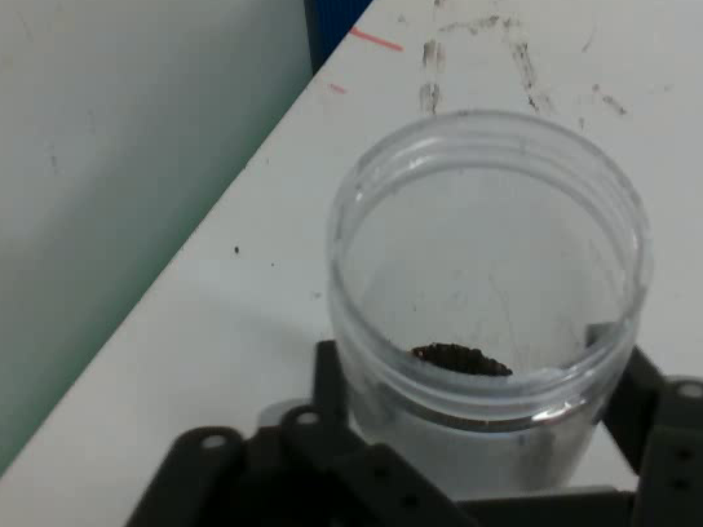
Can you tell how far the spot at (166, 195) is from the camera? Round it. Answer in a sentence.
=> The depth of the spot at (166, 195) is 23 in.
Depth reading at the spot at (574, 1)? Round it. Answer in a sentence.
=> The z-distance from the camera to the spot at (574, 1) is 17 in.
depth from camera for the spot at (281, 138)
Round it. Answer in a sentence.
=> From where the picture was taken, the spot at (281, 138) is about 15 in away.
